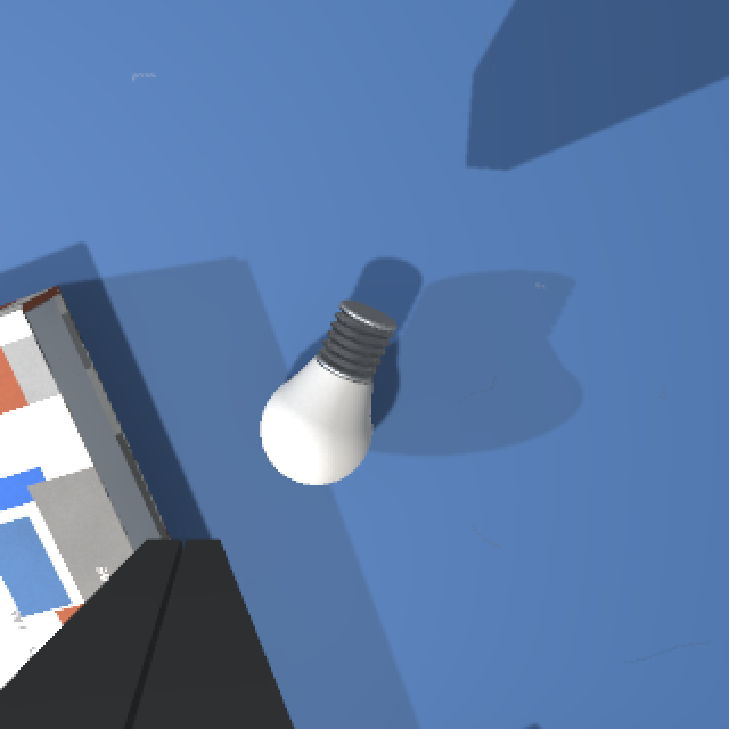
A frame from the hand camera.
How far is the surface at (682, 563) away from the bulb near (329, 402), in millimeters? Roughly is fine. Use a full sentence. The 3D distance between the surface at (682, 563) and the bulb near (329, 402) comes to 101 mm.
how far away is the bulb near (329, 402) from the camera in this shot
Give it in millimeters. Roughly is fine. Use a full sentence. Relative to the camera, the bulb near (329, 402) sits at a depth of 187 mm.
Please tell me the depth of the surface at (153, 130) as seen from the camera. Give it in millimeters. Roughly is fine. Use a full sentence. The estimated depth of the surface at (153, 130) from the camera is 194 mm.
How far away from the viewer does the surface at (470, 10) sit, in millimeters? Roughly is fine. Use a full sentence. The camera is separated from the surface at (470, 10) by 185 mm.
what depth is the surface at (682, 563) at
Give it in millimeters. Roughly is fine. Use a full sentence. Along the camera's viewing axis, the surface at (682, 563) is 219 mm out.
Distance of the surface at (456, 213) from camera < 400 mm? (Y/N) Y
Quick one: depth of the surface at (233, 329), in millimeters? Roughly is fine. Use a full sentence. The scene depth at the surface at (233, 329) is 206 mm.
